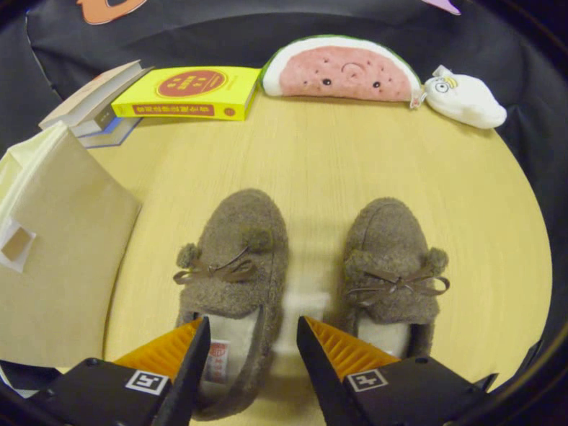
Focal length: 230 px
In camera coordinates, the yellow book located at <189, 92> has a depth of 332 millimeters.
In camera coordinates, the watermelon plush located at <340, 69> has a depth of 319 millimeters.
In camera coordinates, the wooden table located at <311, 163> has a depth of 300 millimeters.
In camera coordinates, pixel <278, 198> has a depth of 265 millimeters.
